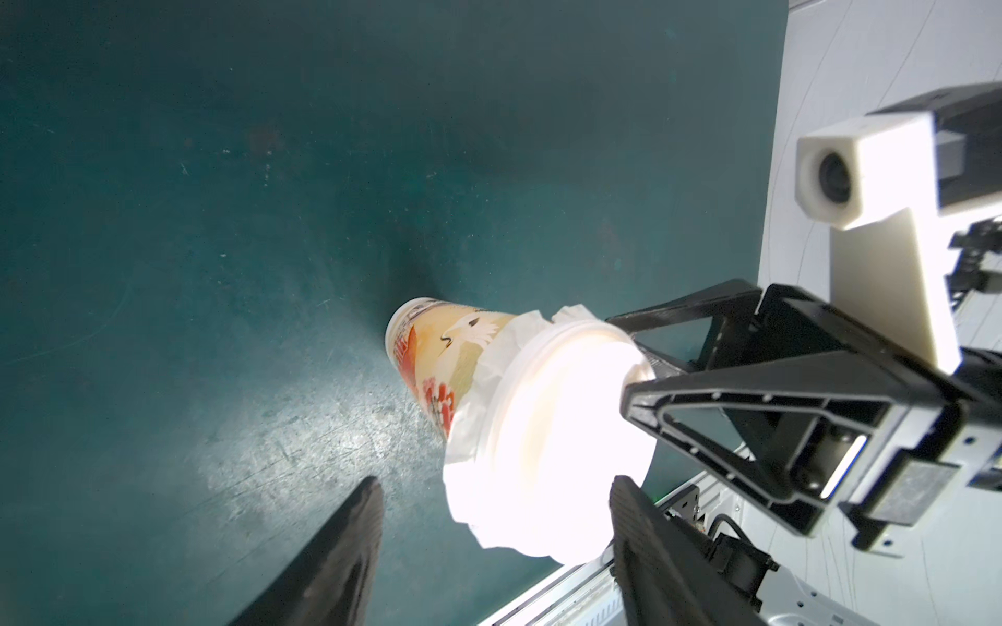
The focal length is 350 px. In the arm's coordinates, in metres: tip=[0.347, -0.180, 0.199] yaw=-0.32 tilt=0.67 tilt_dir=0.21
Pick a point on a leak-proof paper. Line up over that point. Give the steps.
Leak-proof paper: at (468, 428)
Spot straight below the gripper: (446, 449)
Error right in the picture: about 0.009 m
Error up in the picture: about 0.006 m
Picture right, in the arm's axes = (cos(yaw), sin(yaw)) = (cos(-0.32), sin(-0.32)) = (0.949, -0.315)
Picture up, in the arm's axes = (-sin(yaw), cos(yaw)) = (0.315, 0.949)
Move = error right * picture right + error up * picture up = 0.009 * (0.949, -0.315) + 0.006 * (0.315, 0.949) = (0.010, 0.003) m
Target = tip + move = (0.347, -0.180) + (0.010, 0.003) = (0.357, -0.177) m
Length of the move = sqrt(0.010^2 + 0.003^2) = 0.010 m
Already lined up (within 0.02 m)? 0.010 < 0.02, so yes
